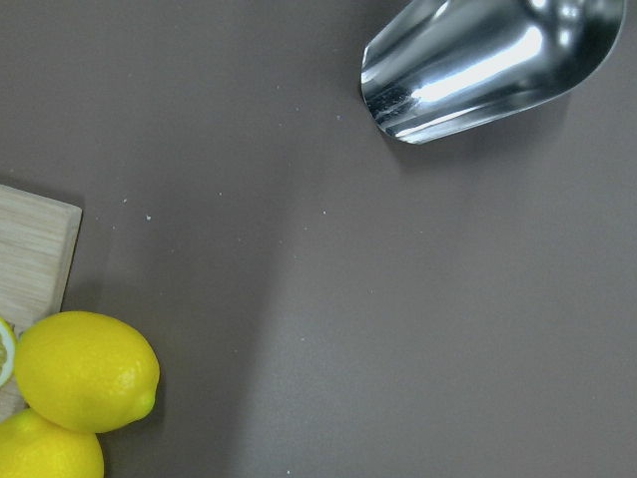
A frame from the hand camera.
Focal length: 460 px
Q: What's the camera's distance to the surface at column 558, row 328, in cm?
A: Roughly 30.6cm.
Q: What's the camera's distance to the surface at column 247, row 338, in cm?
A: Roughly 31.7cm.
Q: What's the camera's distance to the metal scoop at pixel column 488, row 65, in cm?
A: Roughly 27.5cm.
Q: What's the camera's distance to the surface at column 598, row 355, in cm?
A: Roughly 30.6cm.
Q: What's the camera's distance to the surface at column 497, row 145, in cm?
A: Roughly 29.9cm.
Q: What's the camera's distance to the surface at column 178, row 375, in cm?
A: Roughly 32.1cm.
